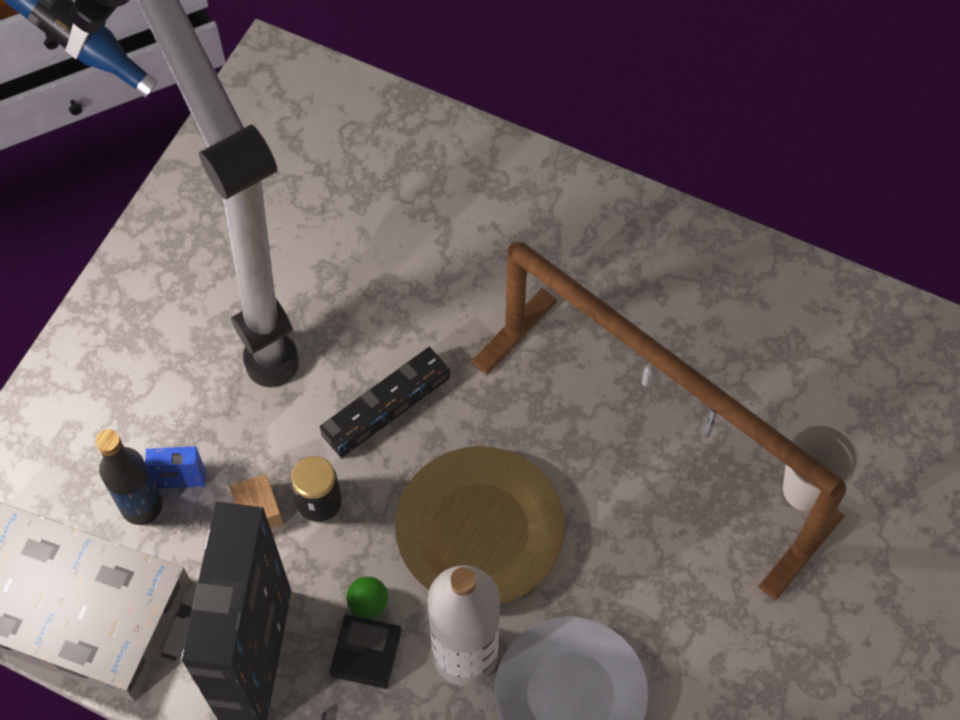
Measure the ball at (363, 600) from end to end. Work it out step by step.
True size ≈ 5.4 cm
Endpoints: (352, 612), (381, 583)
Size in the image = sqrt((381 - 352)^2 + (612 - 583)^2) = 41 px
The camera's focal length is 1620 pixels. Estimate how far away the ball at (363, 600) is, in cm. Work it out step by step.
Distance = focal length * true size / size in the image = 1620 * 5.4 / 41 = 213.4 cm
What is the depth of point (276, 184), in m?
2.505
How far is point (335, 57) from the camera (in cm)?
261.1
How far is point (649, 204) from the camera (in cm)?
248.9
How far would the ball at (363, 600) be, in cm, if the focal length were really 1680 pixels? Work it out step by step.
Distance = focal length * true size / size in the image = 1680 * 5.4 / 41 = 221.3 cm
